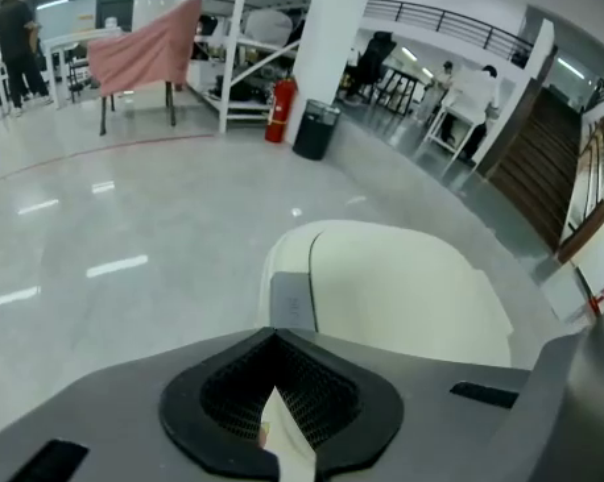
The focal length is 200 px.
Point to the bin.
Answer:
[409, 290]

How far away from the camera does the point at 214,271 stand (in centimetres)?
32.9

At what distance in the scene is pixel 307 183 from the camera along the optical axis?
627mm

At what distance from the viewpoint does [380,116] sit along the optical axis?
3.740ft

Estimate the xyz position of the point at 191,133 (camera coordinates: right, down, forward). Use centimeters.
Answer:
(-41.7, -42.2, 63.4)

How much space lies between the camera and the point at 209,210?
41.8cm

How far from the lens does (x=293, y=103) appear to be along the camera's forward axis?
70.2cm

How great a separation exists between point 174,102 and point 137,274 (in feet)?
3.657

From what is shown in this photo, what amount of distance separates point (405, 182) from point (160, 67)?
0.977 meters

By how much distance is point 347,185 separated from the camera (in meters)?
0.711

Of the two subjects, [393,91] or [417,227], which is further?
[393,91]

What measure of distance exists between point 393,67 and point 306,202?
6.819 ft

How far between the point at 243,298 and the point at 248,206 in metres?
0.240

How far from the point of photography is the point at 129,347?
20.1 cm

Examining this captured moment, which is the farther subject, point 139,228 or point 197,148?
point 197,148

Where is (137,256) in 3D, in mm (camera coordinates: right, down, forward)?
(-296, 31, 287)

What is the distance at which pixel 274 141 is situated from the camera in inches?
30.23

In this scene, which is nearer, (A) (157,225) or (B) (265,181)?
(A) (157,225)
